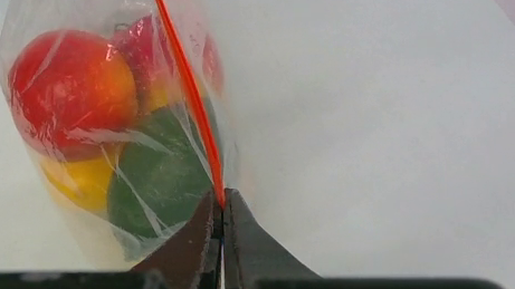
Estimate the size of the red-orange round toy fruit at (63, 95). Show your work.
True span: about 6.9 cm
Endpoints: (12, 102), (136, 87)
Apparent span = sqrt((136 - 12)^2 + (102 - 87)^2) = 125 px
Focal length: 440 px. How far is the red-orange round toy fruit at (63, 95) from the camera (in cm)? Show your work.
Distance from the camera = focal length * true span / apparent span = 440 * 6.9 / 125 = 24.3 cm
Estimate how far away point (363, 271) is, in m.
0.375
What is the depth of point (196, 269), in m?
0.082
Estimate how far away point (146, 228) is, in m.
0.228
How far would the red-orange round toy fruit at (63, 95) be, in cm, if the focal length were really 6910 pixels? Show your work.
Distance from the camera = focal length * true span / apparent span = 6910 * 6.9 / 125 = 381.4 cm
